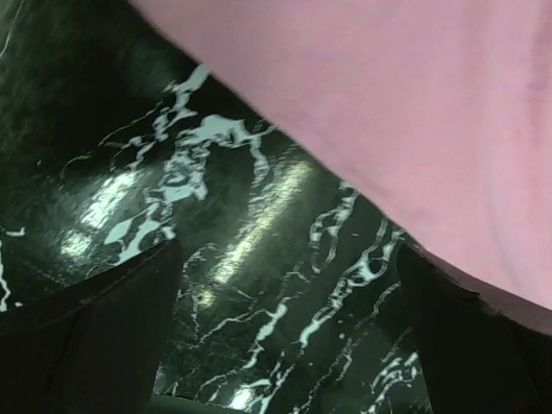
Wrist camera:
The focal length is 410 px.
Q1. camera to the pink hem near column 429, row 104 distance pls
(in metres) Roughly is fine.
A1. 0.23

Q2. Give the depth of point column 266, row 139 relative to the camera. (in metres) Roughly is fine.
A2. 0.20

Q3. Does point column 52, row 183 or point column 372, row 337 sit farther from the camera?
A3. point column 372, row 337

Q4. Need to know the nearer one: point column 217, row 46 or point column 170, row 291.
A4. point column 170, row 291

Q5. Tell me the distance from the viewpoint to point column 101, row 172. (in metres) Roughly is fine.
A5. 0.18

Q6. How far is point column 89, row 235 from me, looking through this camera? (in metres) Roughly is fine.
A6. 0.19

